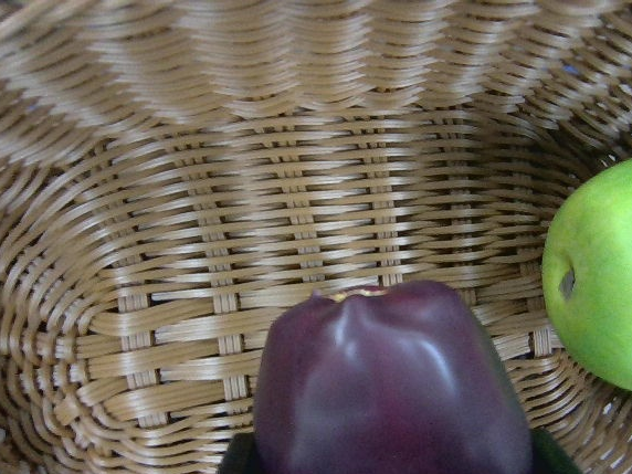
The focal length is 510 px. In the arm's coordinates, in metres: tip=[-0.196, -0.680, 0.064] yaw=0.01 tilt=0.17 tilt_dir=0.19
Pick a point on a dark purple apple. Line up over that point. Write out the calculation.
Dark purple apple: at (391, 409)
Where the gripper would land: (388, 450)
Error right in the picture: about -0.005 m
Error up in the picture: about 0.021 m
Picture right, in the arm's axes = (cos(yaw), sin(yaw)) = (cos(0.01), sin(0.01)) = (1.000, 0.010)
Picture up, in the arm's axes = (-sin(yaw), cos(yaw)) = (-0.010, 1.000)
Move = error right * picture right + error up * picture up = -0.005 * (1.000, 0.010) + 0.021 * (-0.010, 1.000) = (-0.005, 0.021) m
New position = tip + move = (-0.196, -0.680) + (-0.005, 0.021) = (-0.201, -0.659) m
Length of the move = sqrt((-0.005)^2 + 0.021^2) = 0.022 m
Lined up before moving (within 0.02 m)? 0.022 >= 0.02, so no
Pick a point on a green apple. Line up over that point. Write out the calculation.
Green apple: at (630, 276)
Where the gripper would land: (388, 450)
Error right in the picture: about 0.073 m
Error up in the picture: about 0.053 m
Picture right, in the arm's axes = (cos(yaw), sin(yaw)) = (cos(0.01), sin(0.01)) = (1.000, 0.010)
Picture up, in the arm's axes = (-sin(yaw), cos(yaw)) = (-0.010, 1.000)
Move = error right * picture right + error up * picture up = 0.073 * (1.000, 0.010) + 0.053 * (-0.010, 1.000) = (0.072, 0.054) m
New position = tip + move = (-0.196, -0.680) + (0.072, 0.054) = (-0.124, -0.626) m
Length of the move = sqrt(0.072^2 + 0.054^2) = 0.090 m
Lined up before moving (within 0.02 m)? 0.090 >= 0.02, so no
